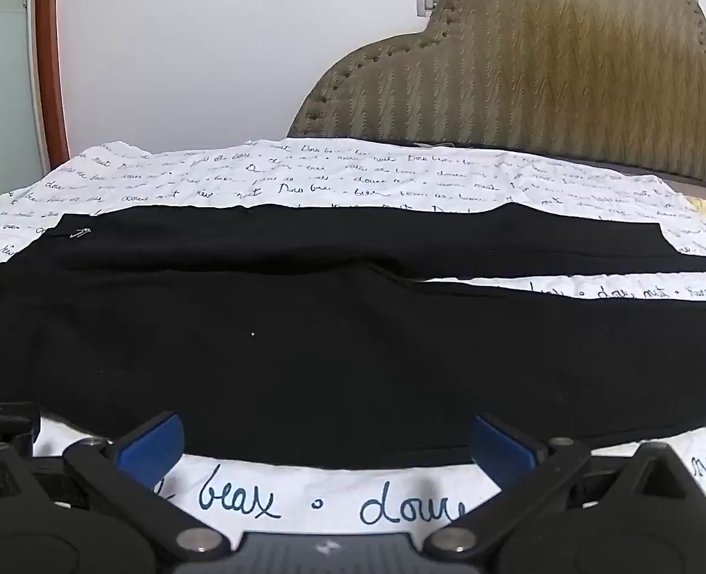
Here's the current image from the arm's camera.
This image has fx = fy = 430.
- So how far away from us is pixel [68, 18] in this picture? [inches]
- about 44.6 inches
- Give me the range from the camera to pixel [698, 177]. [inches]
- about 45.9 inches
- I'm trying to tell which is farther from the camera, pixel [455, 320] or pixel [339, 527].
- pixel [455, 320]
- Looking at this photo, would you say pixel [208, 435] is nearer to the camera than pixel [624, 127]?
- yes
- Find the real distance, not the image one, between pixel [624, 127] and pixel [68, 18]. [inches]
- about 78.0 inches
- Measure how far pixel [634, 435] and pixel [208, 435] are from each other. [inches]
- about 9.2 inches
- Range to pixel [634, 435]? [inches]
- about 7.7 inches
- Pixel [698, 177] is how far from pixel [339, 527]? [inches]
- about 66.9 inches
